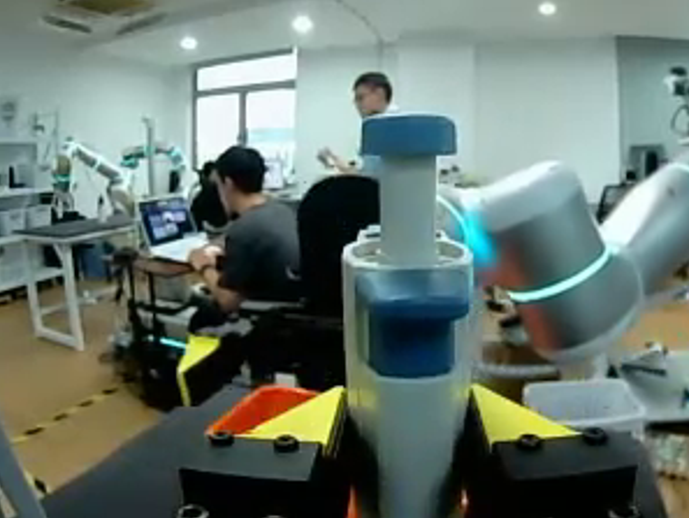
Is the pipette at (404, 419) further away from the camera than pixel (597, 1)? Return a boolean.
False
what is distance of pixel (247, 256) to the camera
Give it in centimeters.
Close to 173.3cm.
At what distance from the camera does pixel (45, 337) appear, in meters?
3.005m from the camera.
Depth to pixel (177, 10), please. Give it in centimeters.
Depth: 403.8cm.
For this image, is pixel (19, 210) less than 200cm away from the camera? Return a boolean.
False
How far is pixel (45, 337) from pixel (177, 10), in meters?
Approximately 3.095m.
